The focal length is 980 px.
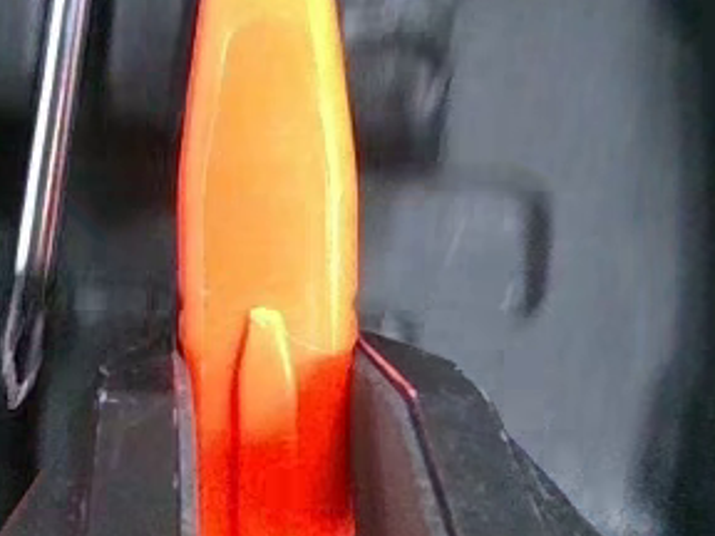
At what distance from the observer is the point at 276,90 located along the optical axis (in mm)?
90

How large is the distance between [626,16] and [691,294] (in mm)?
35

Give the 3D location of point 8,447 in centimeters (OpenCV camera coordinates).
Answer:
(-3.8, 2.0, 10.4)

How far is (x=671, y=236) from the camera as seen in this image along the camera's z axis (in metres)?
0.12

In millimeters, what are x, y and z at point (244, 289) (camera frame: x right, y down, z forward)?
(-10, 2, 88)

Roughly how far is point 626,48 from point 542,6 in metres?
0.01

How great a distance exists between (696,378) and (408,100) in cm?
4.7

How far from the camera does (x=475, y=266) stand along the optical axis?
12.0 cm

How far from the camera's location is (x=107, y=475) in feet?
0.22

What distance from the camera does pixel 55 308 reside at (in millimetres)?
107

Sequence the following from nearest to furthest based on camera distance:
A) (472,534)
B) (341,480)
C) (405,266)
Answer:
(472,534)
(341,480)
(405,266)

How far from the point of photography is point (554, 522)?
71 millimetres

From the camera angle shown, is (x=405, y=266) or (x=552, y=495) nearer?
(x=552, y=495)

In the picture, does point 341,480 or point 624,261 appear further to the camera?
point 624,261

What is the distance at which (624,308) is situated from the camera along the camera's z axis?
12.3 centimetres

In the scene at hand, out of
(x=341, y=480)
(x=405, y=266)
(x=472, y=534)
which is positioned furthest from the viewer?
(x=405, y=266)

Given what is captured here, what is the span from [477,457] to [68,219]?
0.06m

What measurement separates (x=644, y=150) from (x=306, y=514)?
0.212 ft

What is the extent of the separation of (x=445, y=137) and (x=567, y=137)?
15 mm

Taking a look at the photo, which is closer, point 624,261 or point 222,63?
point 222,63

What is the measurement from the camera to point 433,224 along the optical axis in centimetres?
11.9

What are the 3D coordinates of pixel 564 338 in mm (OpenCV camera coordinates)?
(24, 9, 121)

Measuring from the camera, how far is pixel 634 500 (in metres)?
0.12
